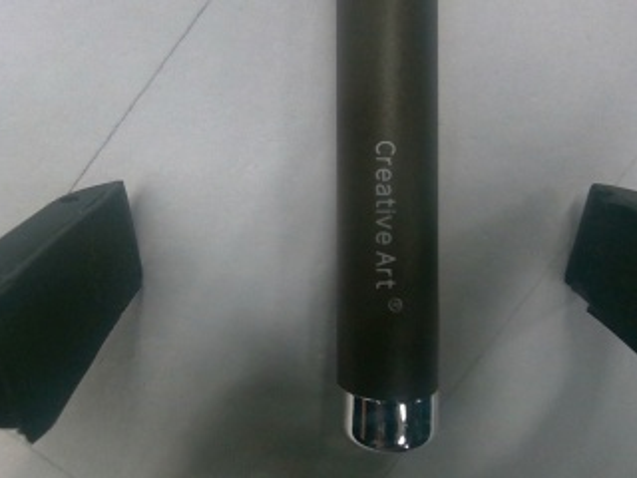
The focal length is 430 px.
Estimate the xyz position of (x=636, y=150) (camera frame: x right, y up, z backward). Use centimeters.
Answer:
(6.9, 1.9, -9.2)

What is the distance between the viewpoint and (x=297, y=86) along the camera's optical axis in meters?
0.092

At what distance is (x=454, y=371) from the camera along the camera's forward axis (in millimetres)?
96

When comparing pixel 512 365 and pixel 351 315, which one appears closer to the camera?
pixel 351 315

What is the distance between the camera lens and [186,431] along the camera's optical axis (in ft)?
0.320

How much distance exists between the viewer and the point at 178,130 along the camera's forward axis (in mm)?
93

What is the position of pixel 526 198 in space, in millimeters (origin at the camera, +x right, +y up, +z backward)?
(45, 9, -93)

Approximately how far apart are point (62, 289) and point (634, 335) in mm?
88

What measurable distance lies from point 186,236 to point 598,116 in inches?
3.66

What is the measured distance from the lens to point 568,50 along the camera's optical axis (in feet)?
0.298

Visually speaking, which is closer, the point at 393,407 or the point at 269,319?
the point at 393,407

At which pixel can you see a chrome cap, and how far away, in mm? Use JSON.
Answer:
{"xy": [391, 423], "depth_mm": 73}

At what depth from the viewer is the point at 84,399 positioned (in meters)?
0.097

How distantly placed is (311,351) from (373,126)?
0.051m

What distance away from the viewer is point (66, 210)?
6.7 centimetres

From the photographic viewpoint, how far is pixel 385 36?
2.91 inches
